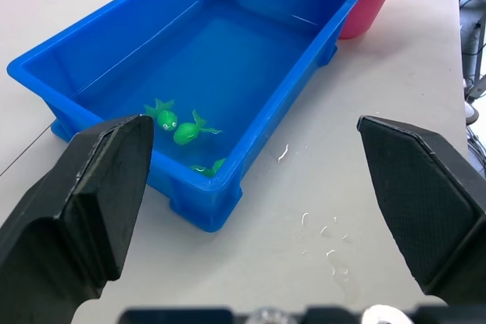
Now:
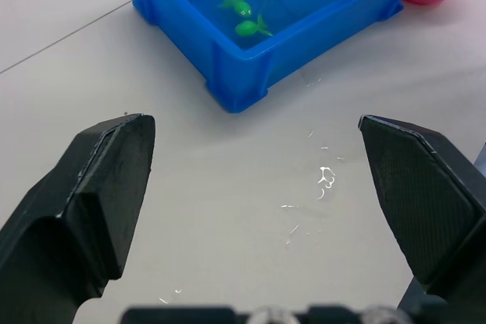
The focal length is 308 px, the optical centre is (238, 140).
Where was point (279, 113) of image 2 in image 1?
[262, 208]
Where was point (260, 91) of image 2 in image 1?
[235, 194]
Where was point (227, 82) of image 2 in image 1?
[197, 203]
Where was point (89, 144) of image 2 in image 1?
on the gripper
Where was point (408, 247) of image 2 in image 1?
on the gripper
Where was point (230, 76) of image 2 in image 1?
[199, 199]
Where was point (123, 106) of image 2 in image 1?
hidden
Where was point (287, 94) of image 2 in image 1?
[262, 181]
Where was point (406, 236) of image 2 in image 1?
on the gripper
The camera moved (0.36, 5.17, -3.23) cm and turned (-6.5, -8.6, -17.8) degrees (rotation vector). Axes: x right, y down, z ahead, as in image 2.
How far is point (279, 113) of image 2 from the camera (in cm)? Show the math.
Same point in image 1: (262, 208)
Lens distortion: small
With the camera's turn undone = (262, 208) rotated by (6.5, 8.6, 17.8) degrees = (291, 185)
Parallax in y = 185 − 113 = 72 px
Pixels from centre = 185 − 140 = 45 px
Depth = (focal length × move down − pixels from centre × move ahead) / parallax = (308 × 5.17 − 45 × (-3.23)) / 72 = (1592.36 − (-145.35)) / 72 = 1737.71 / 72 = 24.1 cm
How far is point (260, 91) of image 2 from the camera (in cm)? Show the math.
Same point in image 1: (235, 194)
Lens distortion: small
With the camera's turn undone = (235, 194) rotated by (6.5, 8.6, 17.8) degrees = (270, 163)
Parallax in y = 163 − 91 = 72 px
Pixels from centre = 163 − 140 = 23 px
Depth = (focal length × move down − pixels from centre × move ahead) / parallax = (308 × 5.17 − 23 × (-3.23)) / 72 = (1592.36 − (-74.29)) / 72 = 1666.65 / 72 = 23.1 cm
